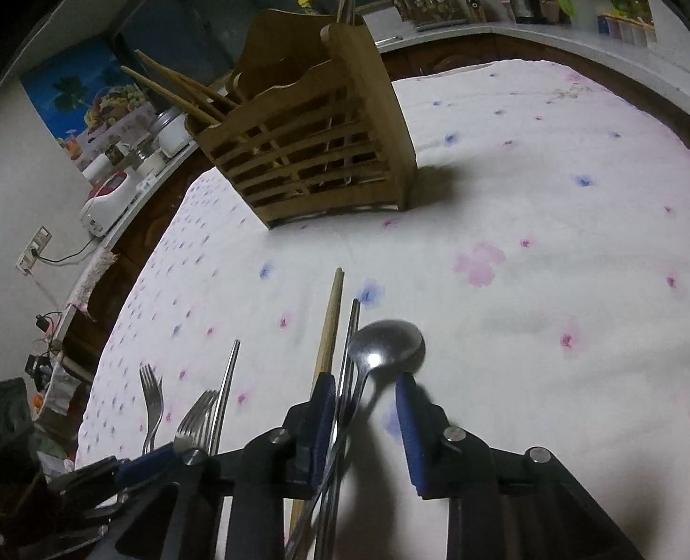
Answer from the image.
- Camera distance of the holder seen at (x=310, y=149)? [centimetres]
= 18.8
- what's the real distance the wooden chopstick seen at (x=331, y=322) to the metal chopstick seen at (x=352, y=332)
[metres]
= 0.016
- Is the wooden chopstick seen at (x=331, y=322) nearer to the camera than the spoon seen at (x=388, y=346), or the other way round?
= spoon
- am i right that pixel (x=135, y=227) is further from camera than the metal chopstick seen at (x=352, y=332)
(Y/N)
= Y
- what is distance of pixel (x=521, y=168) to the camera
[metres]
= 0.176
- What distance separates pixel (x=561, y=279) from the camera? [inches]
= 4.5
